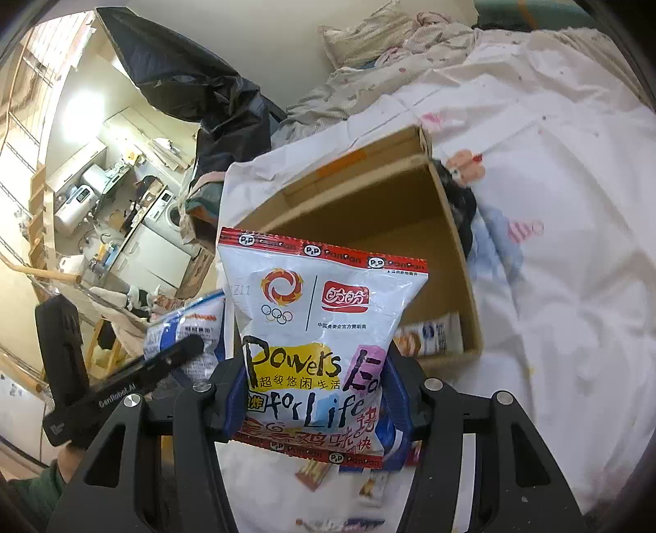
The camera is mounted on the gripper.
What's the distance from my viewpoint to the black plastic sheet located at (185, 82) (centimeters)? 76.0
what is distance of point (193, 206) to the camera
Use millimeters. 609
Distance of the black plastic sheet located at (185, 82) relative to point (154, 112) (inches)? 108.3
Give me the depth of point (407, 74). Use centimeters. 60.8
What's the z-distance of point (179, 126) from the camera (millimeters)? 2904
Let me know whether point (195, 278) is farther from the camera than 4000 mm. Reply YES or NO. NO
